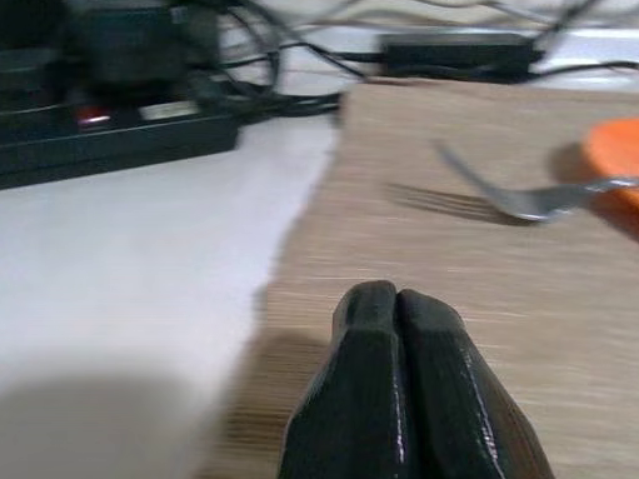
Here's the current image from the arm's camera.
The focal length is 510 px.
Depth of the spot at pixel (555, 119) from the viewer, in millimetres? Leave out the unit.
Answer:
319
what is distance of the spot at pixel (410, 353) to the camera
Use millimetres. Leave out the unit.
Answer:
72
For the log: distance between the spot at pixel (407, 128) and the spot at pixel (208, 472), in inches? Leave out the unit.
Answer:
9.5
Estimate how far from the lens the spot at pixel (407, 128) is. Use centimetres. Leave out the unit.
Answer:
30.6
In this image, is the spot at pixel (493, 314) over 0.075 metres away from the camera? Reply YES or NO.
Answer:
YES
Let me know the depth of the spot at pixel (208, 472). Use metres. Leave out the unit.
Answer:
0.111
